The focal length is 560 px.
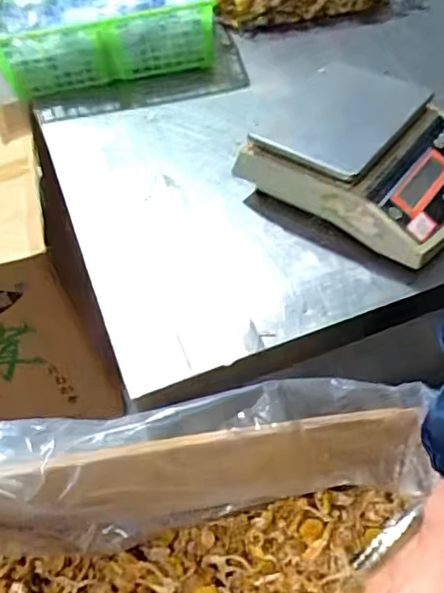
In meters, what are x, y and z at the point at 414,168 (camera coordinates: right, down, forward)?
(0.209, -0.137, 0.601)

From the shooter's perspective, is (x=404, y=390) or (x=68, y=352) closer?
(x=404, y=390)

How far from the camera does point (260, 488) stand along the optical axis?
1.897 feet

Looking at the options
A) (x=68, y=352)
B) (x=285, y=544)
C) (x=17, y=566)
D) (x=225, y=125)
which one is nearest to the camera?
(x=17, y=566)

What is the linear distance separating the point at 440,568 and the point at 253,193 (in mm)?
464

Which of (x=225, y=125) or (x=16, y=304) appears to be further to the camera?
(x=16, y=304)

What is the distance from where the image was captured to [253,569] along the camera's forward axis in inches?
24.61

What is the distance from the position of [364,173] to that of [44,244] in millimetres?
542

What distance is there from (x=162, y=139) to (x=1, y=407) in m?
0.678

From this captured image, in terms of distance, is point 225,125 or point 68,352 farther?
point 68,352

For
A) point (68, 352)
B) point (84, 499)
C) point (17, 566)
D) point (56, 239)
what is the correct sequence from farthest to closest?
point (68, 352) → point (56, 239) → point (17, 566) → point (84, 499)

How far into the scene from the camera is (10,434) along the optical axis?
53.4 centimetres

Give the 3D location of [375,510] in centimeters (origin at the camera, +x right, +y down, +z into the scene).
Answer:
(17.4, 24.3, 61.0)

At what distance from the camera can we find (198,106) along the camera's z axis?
2.732ft

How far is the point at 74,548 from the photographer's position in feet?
1.998

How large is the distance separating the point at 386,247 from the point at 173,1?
482mm

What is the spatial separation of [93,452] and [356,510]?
310 mm

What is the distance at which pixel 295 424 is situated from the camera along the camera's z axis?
0.531 meters

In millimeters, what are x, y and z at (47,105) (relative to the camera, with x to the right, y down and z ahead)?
(-249, -272, 824)

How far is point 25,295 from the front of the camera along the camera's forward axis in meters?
0.940

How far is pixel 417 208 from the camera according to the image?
1.920 ft

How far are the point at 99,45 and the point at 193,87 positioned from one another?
0.142 meters

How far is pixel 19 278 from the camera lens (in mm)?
912
